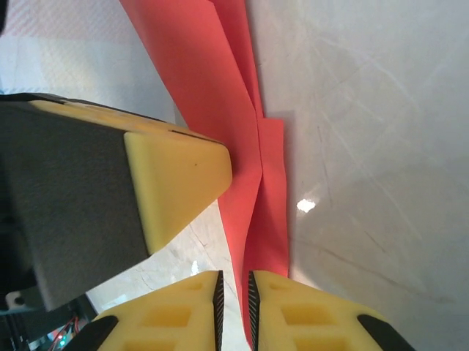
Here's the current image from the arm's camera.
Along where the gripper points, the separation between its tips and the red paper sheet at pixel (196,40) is 1.8 inches.
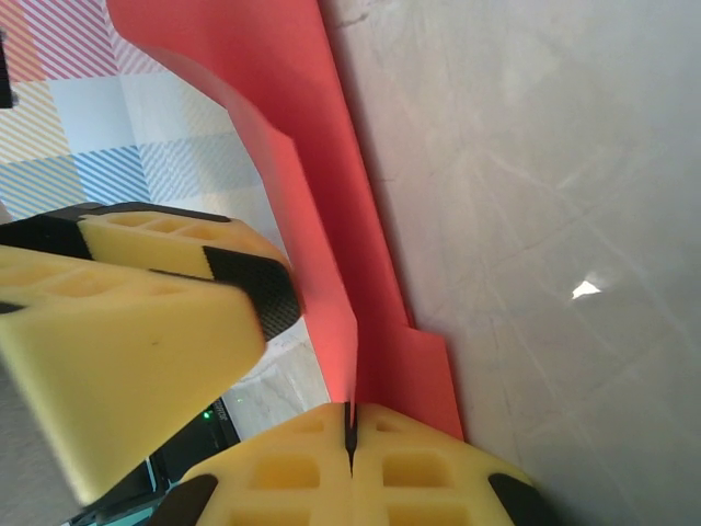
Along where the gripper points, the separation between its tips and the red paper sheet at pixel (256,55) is 1.2 inches.
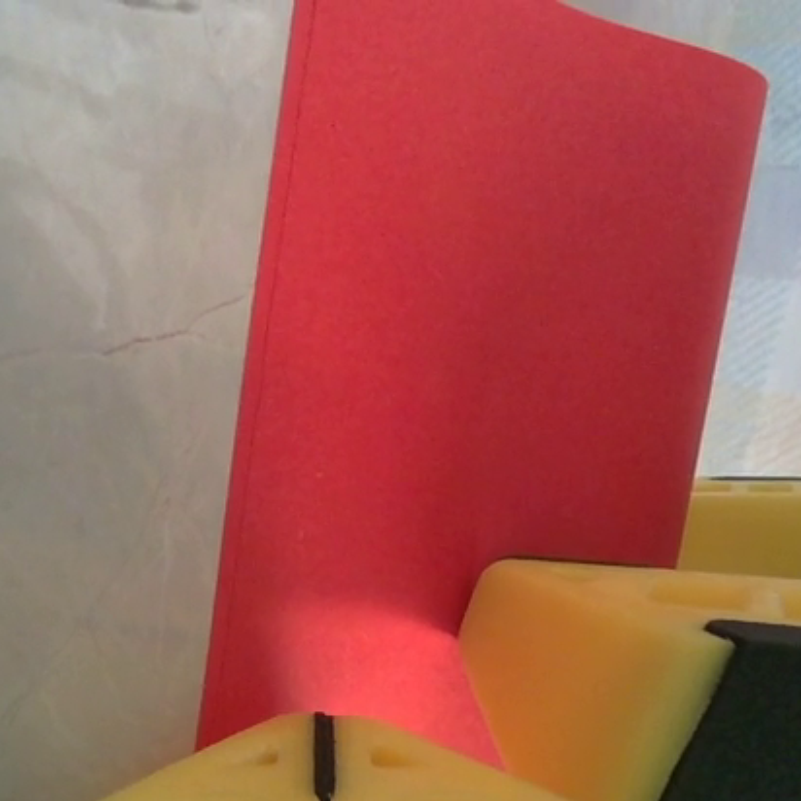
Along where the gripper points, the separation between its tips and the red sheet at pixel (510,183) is 1.3 inches.
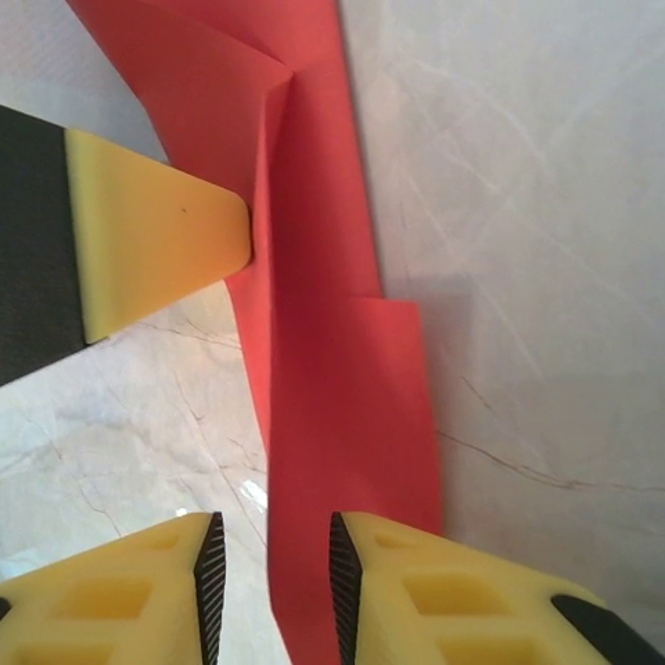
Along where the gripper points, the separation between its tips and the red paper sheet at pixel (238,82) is 2.4 inches.
